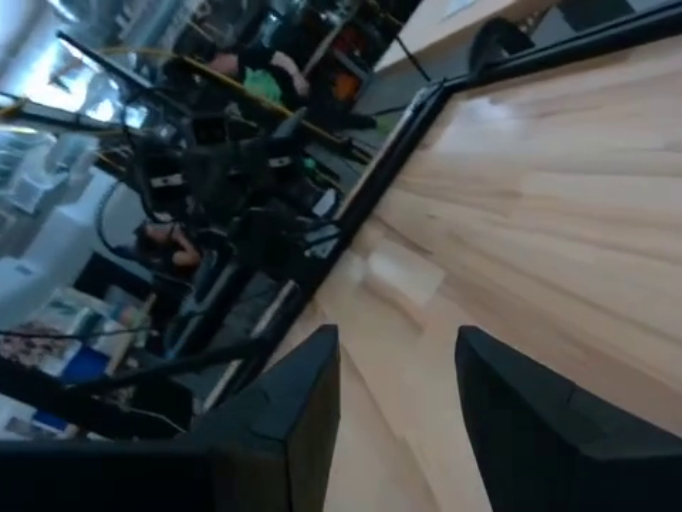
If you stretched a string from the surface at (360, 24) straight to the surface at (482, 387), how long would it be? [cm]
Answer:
508.6
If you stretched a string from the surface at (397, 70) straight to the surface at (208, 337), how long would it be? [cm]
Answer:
76.7
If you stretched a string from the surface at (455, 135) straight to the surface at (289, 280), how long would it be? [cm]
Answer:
33.4
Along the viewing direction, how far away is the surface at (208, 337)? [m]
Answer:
1.099
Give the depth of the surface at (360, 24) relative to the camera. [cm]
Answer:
460.8
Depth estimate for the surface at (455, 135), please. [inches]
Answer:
24.6
